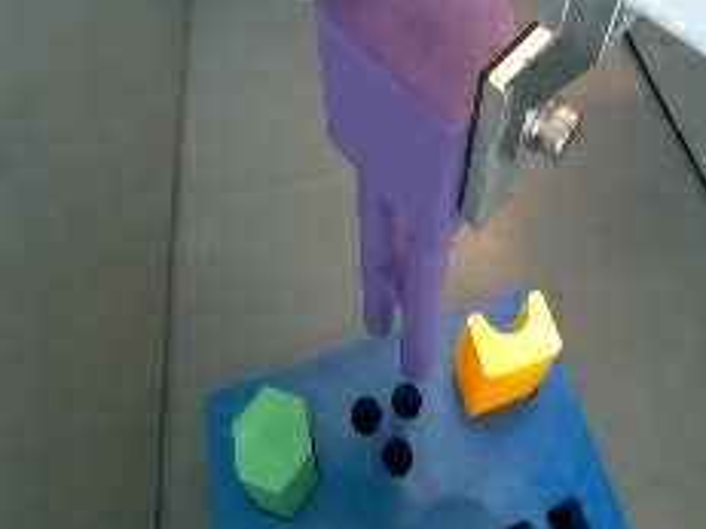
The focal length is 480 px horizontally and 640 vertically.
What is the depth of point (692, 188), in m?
0.460
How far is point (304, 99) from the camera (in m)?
0.486
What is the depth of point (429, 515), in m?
0.183
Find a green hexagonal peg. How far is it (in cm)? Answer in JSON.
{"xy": [273, 441], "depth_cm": 24.0}
